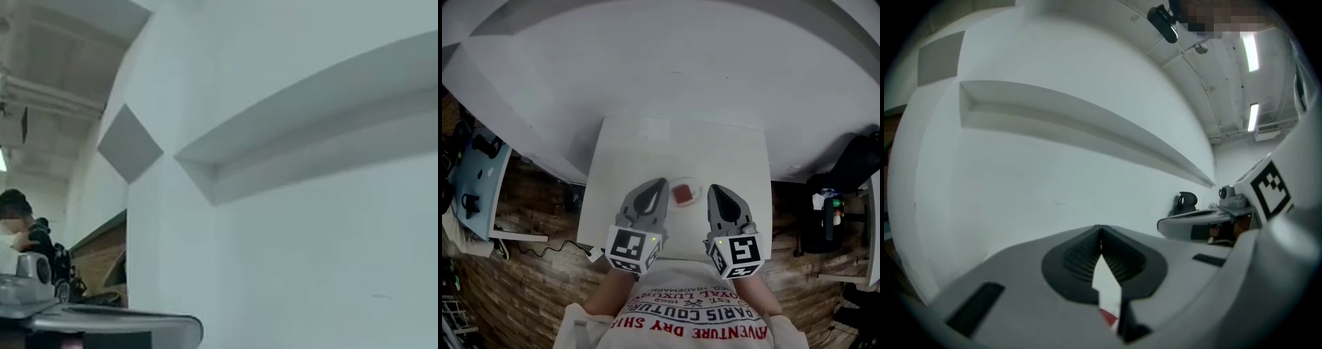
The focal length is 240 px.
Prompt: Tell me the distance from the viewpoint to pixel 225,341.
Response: Along the camera's viewing axis, pixel 225,341 is 0.714 m out.

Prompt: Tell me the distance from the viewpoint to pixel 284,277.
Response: Along the camera's viewing axis, pixel 284,277 is 0.566 m out.

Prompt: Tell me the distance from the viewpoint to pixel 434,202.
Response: Along the camera's viewing axis, pixel 434,202 is 0.318 m out.

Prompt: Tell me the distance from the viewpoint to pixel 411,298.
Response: Along the camera's viewing axis, pixel 411,298 is 0.300 m out.

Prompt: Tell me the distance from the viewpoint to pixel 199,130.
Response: Along the camera's viewing axis, pixel 199,130 is 0.762 m out.

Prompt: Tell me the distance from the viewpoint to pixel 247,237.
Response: Along the camera's viewing axis, pixel 247,237 is 0.716 m out.

